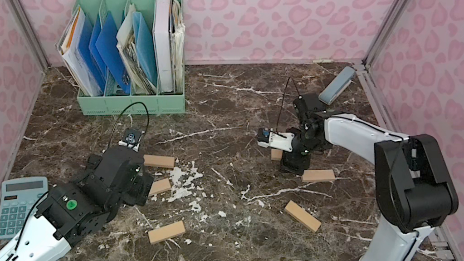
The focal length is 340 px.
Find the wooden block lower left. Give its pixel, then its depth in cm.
(176, 229), 85.8 cm
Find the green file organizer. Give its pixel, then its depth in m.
(120, 54), 0.972 m
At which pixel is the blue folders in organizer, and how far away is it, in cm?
(102, 53), 100.8 cm
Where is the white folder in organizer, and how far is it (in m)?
(163, 40), 0.961 m
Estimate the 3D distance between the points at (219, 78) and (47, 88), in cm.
59.7
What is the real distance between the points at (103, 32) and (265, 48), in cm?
57.8
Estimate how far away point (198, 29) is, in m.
1.170
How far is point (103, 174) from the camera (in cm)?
54.9
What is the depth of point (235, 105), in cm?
111.5
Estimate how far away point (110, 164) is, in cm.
54.5
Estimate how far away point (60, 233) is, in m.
0.474
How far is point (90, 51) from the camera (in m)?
0.976
